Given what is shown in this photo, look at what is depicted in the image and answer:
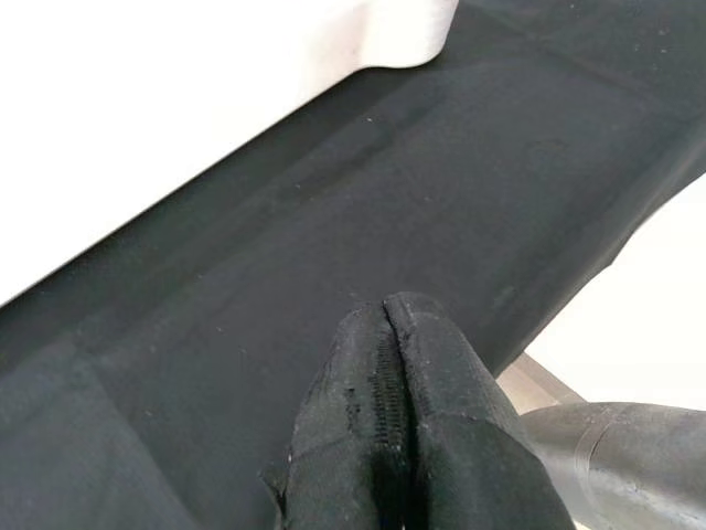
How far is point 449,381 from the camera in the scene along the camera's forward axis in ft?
0.219

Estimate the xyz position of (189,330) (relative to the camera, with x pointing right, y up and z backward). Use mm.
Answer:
(-73, -28, -195)

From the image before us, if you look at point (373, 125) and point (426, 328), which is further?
point (373, 125)

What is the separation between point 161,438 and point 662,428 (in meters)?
0.323

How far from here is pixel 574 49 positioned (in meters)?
0.290

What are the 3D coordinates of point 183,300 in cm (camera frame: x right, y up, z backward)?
(-7.8, -1.5, -20.0)

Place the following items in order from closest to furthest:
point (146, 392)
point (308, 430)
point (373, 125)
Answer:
point (308, 430) → point (146, 392) → point (373, 125)

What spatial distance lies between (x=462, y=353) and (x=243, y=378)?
0.440 ft

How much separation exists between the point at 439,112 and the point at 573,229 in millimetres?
99

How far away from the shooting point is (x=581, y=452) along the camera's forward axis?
0.344 metres

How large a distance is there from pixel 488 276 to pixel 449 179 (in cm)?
5.9

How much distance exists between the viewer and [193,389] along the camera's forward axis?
0.183 meters

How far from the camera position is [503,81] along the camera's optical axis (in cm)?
27.4

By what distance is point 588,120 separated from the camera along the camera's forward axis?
26.2 centimetres

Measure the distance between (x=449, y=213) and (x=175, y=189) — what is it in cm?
13.6

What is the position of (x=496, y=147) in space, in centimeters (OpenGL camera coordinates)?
(7.7, 6.7, -25.1)

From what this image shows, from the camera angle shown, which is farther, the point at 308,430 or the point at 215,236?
the point at 215,236

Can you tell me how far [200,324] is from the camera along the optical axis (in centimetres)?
19.6

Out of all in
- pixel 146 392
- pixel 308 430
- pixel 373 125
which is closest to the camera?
pixel 308 430

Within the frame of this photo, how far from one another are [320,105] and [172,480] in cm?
19.8

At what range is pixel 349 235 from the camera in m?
0.222

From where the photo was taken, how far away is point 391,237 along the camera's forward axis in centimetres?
22.3

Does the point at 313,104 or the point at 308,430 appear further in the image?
the point at 313,104
